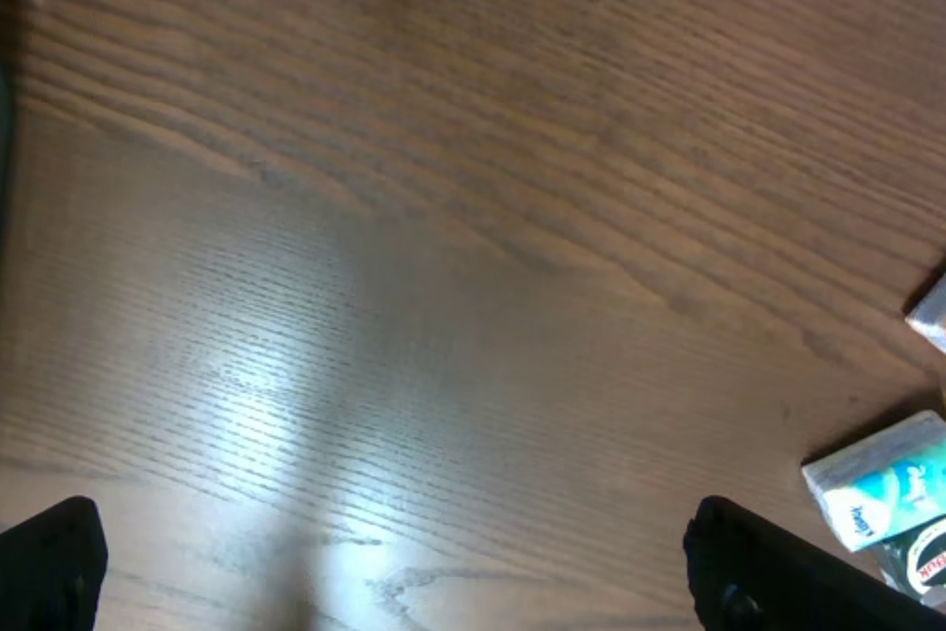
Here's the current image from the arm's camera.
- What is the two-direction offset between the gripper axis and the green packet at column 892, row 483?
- right 27.5 cm / down 15.1 cm
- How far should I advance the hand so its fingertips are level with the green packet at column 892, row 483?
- approx. 18.3 cm
